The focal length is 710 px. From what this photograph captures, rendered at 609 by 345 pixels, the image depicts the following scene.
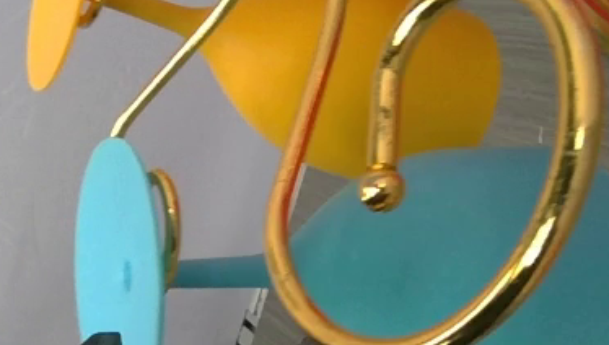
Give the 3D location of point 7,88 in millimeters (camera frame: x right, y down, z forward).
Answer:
(-264, -75, 611)

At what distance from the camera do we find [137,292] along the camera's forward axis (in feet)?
0.578

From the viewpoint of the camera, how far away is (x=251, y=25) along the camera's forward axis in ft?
0.868

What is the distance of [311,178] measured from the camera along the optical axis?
2.253 ft

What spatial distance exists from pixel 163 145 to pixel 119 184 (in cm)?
52.7

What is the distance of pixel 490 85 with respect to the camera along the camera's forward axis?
0.957ft

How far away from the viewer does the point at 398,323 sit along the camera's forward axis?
0.726 feet

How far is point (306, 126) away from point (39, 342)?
64.5 cm

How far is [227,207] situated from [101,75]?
0.646ft

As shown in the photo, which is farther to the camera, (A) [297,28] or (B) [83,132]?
(B) [83,132]

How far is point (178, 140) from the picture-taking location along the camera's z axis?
2.335 ft

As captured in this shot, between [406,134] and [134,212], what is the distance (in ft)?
0.440

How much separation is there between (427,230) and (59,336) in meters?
0.569

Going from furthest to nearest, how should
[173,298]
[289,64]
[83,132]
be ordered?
[173,298], [83,132], [289,64]

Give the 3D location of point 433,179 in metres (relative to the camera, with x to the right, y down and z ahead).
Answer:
(0.042, 0.003, 0.241)

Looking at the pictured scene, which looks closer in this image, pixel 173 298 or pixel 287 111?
pixel 287 111

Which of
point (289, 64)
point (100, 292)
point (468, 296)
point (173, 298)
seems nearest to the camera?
point (100, 292)

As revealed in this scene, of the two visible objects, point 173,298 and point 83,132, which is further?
point 173,298

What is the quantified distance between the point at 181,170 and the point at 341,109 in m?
0.474

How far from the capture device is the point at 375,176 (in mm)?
94

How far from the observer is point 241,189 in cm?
76.4

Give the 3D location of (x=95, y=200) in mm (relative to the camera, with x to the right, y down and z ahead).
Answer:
(-61, 8, 201)

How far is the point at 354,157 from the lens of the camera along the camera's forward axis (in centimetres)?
28.7
